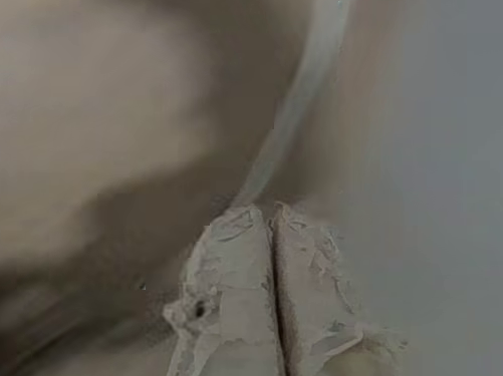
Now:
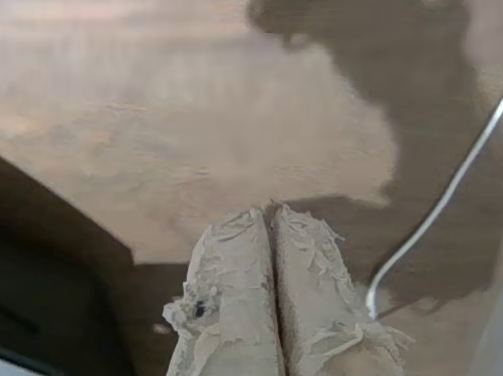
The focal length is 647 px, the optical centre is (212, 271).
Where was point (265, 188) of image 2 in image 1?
[85, 167]
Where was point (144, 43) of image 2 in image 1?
out of view
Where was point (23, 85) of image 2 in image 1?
out of view
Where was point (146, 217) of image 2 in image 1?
out of view
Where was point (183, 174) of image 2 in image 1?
out of view
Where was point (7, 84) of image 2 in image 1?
out of view
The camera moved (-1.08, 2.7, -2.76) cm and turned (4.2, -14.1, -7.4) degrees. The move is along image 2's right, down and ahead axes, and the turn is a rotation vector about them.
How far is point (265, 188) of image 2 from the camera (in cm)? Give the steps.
In image 1: (85, 167)
Lens distortion: small
Without the rotation = (85, 167) rotated by (-4.2, 14.1, 7.4) degrees = (257, 212)
Parallax in y = 212 - 188 = 24 px
Pixels from centre = 212 - 271 = -59 px
Depth = (focal length * move down - pixels from centre * move ahead) / parallax = (647 * 2.7 - (-59) * (-2.76)) / 24 = (1746.9 - 162.84) / 24 = 1584.06 / 24 = 66.0 cm
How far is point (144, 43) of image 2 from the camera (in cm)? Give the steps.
In image 1: out of view, so can't triangulate
Estimated depth ~ 56.5 cm
